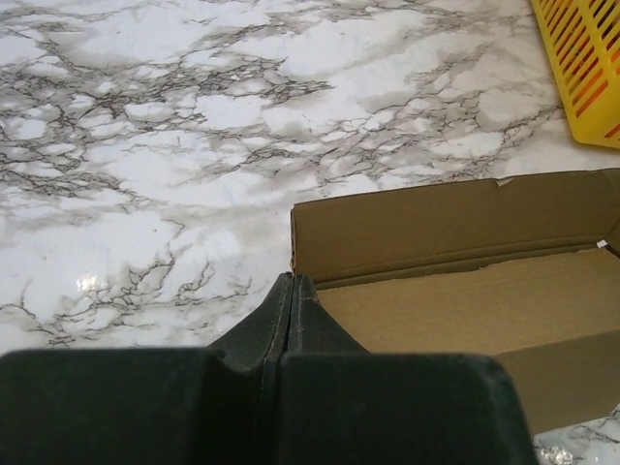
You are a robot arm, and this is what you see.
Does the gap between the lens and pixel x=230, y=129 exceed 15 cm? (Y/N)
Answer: Y
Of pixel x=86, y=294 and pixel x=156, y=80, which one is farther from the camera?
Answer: pixel x=156, y=80
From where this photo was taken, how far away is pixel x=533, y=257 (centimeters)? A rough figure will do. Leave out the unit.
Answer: 20
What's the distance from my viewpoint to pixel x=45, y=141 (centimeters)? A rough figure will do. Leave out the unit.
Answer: 30
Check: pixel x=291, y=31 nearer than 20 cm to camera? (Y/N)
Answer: N
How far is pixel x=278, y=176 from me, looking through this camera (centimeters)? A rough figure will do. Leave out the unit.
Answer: 30
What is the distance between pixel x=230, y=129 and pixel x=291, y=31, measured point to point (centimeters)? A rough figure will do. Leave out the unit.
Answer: 15
